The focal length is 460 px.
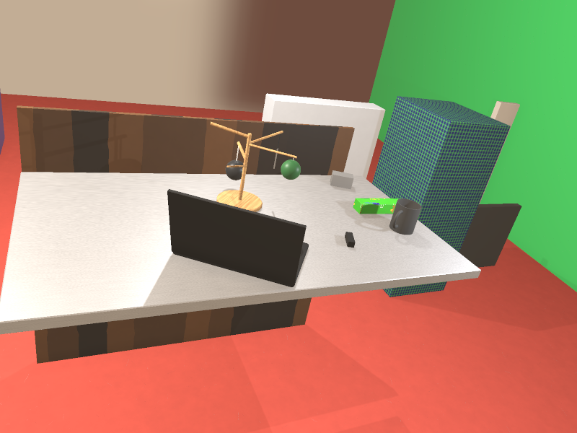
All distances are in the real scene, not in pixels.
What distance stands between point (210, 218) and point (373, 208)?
2.327 ft

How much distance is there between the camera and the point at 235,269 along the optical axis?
111.4cm

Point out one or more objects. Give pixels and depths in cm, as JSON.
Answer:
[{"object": "box", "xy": [374, 206], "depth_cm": 155.8}, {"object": "laptop", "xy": [236, 238], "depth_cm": 104.4}, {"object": "ball", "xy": [234, 171], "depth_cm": 148.7}, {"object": "mug", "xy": [404, 216], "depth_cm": 144.8}]

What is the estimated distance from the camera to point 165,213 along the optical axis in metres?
1.31

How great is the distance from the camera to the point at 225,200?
1.43 m

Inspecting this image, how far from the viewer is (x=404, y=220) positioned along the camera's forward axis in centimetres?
145.3

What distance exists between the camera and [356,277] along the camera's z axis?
3.926 feet

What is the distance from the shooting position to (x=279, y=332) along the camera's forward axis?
2.33m

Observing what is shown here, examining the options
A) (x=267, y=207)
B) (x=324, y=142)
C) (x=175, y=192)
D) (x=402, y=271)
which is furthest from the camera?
(x=324, y=142)

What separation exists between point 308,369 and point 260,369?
225 mm

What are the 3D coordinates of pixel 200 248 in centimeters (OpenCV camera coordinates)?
(-20.8, 7.6, 109.6)

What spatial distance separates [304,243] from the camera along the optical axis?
4.200 ft

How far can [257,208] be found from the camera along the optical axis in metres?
1.42

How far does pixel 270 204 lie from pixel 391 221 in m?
0.40

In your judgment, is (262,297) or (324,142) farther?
(324,142)

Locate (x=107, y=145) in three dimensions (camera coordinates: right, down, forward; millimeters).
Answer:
(-620, -244, 1583)

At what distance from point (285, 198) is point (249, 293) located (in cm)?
56.2

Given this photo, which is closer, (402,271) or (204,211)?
(204,211)
